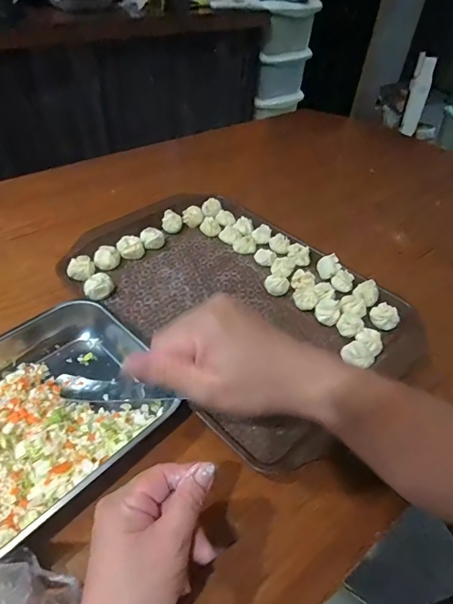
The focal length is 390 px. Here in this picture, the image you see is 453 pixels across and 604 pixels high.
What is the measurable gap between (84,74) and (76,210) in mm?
1077

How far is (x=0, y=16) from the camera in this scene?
1164 millimetres

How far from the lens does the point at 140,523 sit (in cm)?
24.4

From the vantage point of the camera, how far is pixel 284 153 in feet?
3.298

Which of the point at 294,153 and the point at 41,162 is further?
the point at 41,162

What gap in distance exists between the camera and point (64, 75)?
1377 mm

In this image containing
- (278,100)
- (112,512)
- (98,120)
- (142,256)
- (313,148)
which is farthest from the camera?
(278,100)

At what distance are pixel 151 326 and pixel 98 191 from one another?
327mm

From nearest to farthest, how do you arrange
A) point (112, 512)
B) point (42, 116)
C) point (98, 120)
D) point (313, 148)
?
point (112, 512) → point (313, 148) → point (42, 116) → point (98, 120)

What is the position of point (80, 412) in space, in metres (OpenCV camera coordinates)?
(-0.138, 0.105, 0.370)

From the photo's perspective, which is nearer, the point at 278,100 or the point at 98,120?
the point at 98,120

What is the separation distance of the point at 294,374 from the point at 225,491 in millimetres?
159

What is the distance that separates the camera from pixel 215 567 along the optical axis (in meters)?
0.301

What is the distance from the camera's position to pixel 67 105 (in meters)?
1.432

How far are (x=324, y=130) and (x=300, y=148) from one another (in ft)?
0.228

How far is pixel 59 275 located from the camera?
0.498 m

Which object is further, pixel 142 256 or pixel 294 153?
pixel 294 153

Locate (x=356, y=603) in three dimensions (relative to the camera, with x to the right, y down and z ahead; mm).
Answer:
(180, 417, 542)

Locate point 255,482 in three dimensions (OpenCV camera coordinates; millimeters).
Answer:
(25, 157, 342)

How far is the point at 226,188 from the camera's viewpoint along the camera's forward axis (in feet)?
3.635

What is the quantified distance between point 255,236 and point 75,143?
1218 mm

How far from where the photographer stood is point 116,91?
153.2cm

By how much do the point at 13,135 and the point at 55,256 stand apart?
40.58 inches
